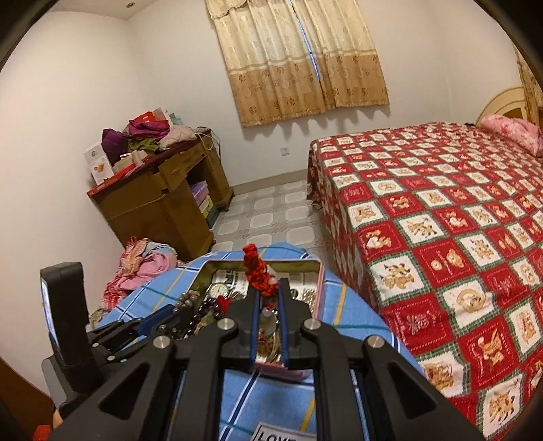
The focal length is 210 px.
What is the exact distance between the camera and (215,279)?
0.36 metres

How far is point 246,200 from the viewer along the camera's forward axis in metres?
2.12

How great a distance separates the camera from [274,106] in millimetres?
1694

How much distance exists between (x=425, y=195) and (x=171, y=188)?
1.14 metres

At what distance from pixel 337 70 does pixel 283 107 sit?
0.66 metres

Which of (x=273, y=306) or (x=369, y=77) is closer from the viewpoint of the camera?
(x=273, y=306)

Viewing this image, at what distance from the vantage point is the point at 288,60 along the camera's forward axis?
55.21 inches

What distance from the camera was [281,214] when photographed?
171.3 cm

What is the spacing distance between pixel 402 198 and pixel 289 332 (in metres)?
0.48

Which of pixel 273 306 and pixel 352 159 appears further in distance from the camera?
pixel 352 159

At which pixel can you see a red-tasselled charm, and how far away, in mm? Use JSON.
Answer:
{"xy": [256, 267], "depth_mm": 107}

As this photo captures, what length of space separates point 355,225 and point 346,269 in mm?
263

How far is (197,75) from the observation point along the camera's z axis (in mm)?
1545

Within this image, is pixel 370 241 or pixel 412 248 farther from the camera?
pixel 370 241

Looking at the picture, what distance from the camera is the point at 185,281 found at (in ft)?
1.28

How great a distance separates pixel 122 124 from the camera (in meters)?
1.33

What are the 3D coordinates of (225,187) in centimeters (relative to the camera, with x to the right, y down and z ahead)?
(-40.4, -45.9, 209.0)

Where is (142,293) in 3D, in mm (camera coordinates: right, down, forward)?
(-269, 135, 386)
